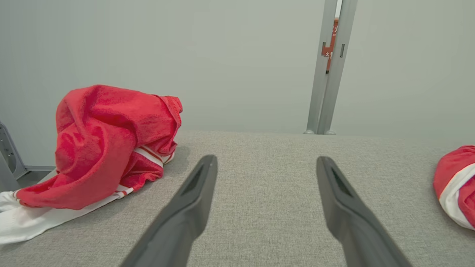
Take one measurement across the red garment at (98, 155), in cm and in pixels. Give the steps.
Real size: about 13.2 cm
Opposite edges: (90, 203), (110, 86)
Apparent size = sqrt((110 - 90)^2 + (203 - 86)^2) = 119 px
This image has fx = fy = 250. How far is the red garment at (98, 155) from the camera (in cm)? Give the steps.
Depth = focal length * real size / apparent size = 250 * 13.2 / 119 = 27.7 cm
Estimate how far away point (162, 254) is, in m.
0.065
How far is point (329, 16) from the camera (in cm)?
62.8
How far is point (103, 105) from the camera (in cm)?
27.3
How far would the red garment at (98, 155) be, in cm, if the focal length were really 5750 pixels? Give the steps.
Depth = focal length * real size / apparent size = 5750 * 13.2 / 119 = 637.8 cm
